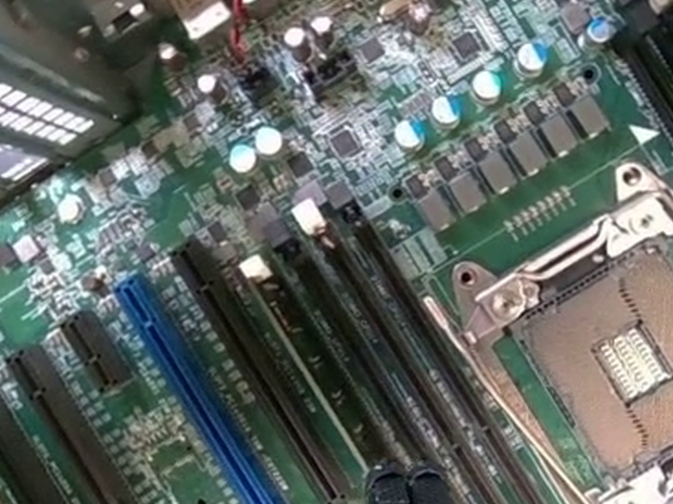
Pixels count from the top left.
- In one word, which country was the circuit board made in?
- Unknown
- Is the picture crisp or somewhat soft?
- Somewhat soft and blurry
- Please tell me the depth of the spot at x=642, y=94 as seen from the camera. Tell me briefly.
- Depth: 21.3 cm.
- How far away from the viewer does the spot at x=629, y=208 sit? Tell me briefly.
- Its depth is about 20.8 cm.
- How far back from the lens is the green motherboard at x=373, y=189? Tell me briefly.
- It's 22.0 cm away.
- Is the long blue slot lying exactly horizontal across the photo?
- No, it runs diagonally.
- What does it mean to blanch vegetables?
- Boil briefly, then cool in ice water
